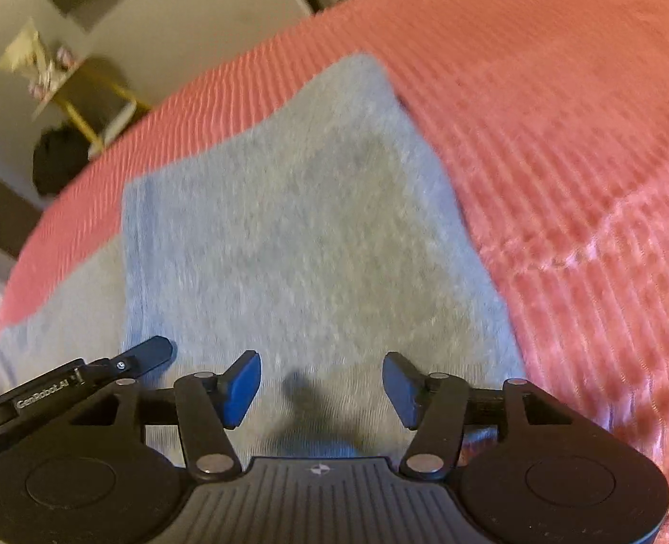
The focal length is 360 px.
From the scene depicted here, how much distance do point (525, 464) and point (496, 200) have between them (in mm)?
175

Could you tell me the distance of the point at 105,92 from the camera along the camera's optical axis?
1.502 meters

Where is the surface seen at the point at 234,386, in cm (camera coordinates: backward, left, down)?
(-9.8, 2.9, 3.4)

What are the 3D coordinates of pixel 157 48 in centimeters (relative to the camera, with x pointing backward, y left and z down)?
(-141.3, 91.1, -117.7)

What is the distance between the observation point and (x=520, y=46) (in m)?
0.240

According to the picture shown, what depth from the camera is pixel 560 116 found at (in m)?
0.195

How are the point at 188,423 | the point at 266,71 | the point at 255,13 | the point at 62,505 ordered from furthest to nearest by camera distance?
the point at 255,13, the point at 266,71, the point at 188,423, the point at 62,505

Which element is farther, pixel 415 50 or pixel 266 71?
pixel 266 71

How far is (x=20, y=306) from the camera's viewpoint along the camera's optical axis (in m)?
0.542

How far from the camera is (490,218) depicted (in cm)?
19.4

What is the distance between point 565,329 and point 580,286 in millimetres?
25

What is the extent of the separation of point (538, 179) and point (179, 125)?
46.3 cm

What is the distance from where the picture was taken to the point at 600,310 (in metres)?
0.142

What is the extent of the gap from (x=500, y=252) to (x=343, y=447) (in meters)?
0.131

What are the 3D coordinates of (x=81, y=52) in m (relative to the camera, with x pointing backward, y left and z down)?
(-1.272, 1.352, -1.198)

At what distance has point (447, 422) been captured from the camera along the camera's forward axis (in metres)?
0.071

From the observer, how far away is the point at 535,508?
0.041 meters

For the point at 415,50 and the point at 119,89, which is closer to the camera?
the point at 415,50

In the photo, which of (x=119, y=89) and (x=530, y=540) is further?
(x=119, y=89)

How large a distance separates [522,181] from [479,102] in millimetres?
83

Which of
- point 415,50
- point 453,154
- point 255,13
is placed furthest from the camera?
point 255,13

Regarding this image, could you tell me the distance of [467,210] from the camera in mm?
202

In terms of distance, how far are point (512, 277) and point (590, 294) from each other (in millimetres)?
46
